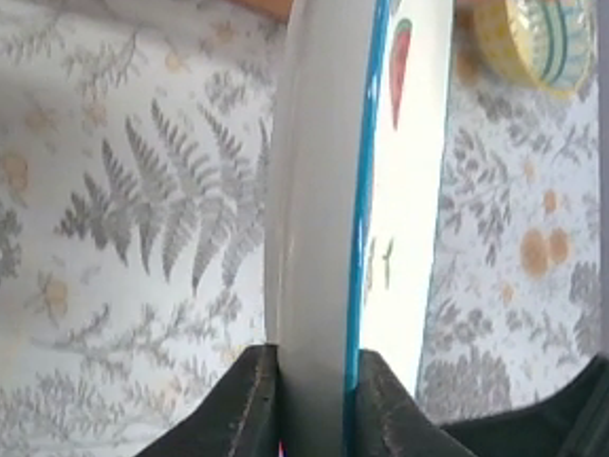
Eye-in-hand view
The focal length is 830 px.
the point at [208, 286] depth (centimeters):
44.2
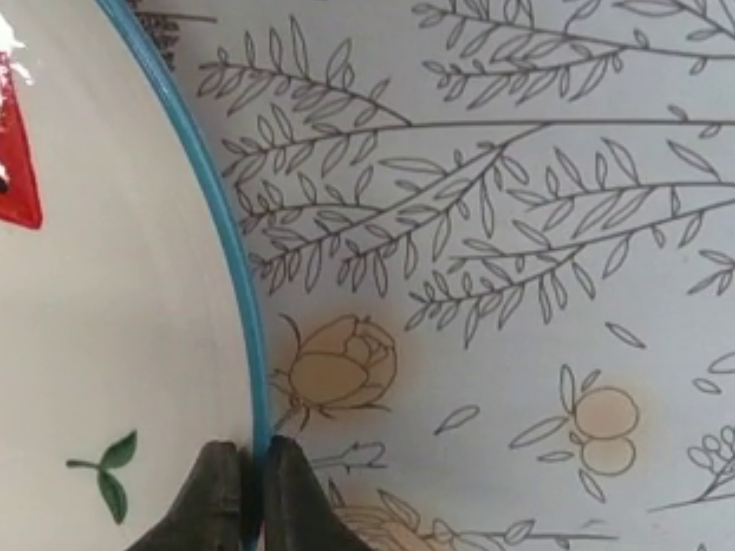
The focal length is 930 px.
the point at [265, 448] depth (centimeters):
14.4
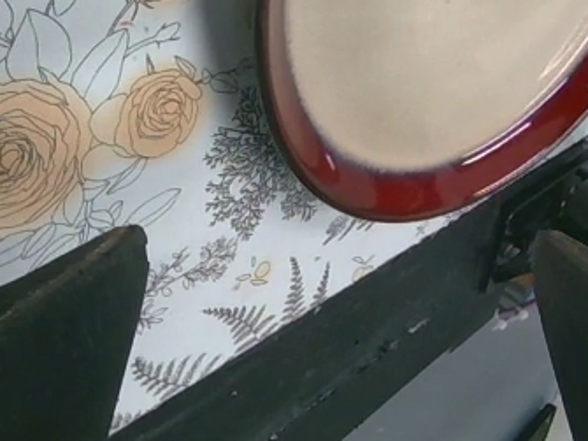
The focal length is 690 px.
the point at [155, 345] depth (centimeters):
23.5
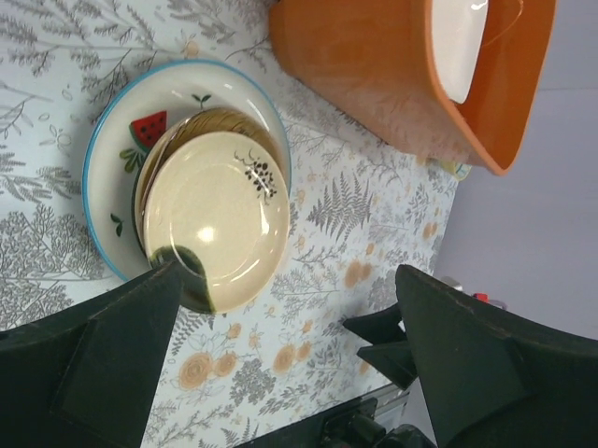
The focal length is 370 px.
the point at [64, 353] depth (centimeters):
7.3
